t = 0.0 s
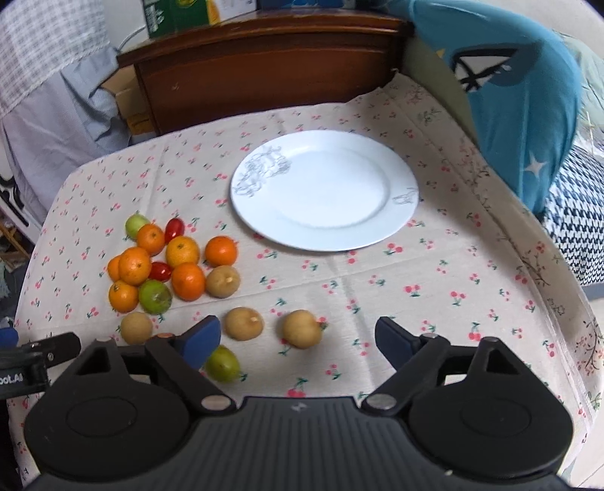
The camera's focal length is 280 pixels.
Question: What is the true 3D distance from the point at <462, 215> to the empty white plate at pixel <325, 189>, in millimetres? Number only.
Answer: 157

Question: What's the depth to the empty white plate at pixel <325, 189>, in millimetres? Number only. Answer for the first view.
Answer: 305

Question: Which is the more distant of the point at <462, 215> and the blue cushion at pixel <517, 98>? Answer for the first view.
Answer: point at <462, 215>

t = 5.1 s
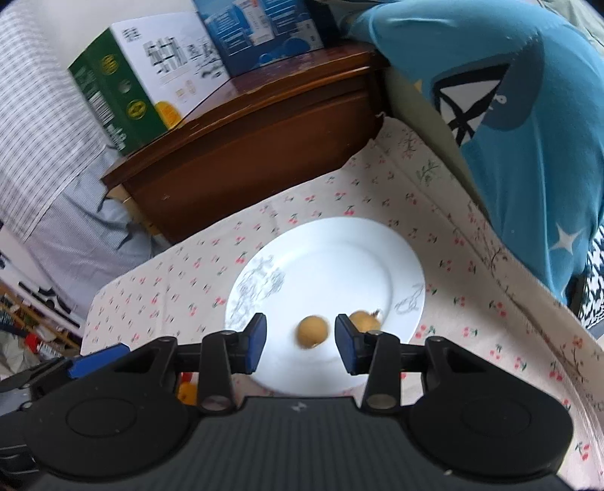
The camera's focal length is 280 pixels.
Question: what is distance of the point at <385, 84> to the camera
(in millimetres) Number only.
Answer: 326

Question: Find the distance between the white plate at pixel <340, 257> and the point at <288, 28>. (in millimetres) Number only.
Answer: 451

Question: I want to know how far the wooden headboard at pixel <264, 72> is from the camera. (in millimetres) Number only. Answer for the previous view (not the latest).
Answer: 393

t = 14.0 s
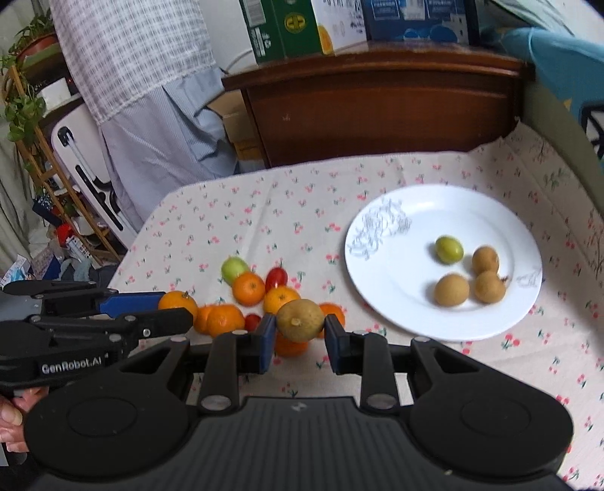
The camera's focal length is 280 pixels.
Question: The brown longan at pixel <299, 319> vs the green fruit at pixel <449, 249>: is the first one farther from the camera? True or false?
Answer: false

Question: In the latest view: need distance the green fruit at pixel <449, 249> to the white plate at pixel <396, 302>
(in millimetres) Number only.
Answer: 72

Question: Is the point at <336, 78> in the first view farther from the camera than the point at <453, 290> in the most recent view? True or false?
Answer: true

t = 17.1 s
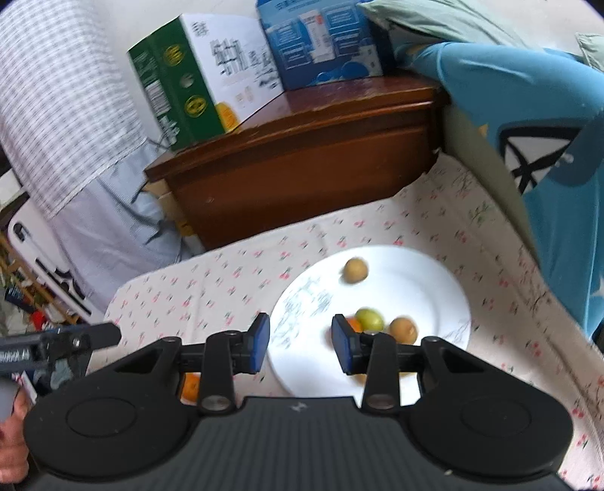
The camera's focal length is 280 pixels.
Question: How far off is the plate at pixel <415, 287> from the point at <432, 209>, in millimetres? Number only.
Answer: 123

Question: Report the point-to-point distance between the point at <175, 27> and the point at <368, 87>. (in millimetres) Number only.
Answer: 298

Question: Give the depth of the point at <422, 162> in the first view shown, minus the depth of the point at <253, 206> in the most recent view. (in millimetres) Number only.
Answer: -143

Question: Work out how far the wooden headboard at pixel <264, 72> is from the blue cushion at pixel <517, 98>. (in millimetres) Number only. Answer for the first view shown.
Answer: 378

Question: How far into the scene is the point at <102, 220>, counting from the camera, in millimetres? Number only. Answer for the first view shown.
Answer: 306

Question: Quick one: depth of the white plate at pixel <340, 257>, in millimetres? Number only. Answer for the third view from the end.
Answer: 305

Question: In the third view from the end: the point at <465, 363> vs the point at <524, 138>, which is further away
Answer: point at <524, 138>

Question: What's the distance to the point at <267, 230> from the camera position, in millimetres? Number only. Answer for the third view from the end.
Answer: 384

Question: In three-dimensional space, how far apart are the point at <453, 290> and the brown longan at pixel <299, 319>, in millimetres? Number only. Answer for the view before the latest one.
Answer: 136

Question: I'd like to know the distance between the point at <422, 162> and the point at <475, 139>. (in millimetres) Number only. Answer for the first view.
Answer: 92

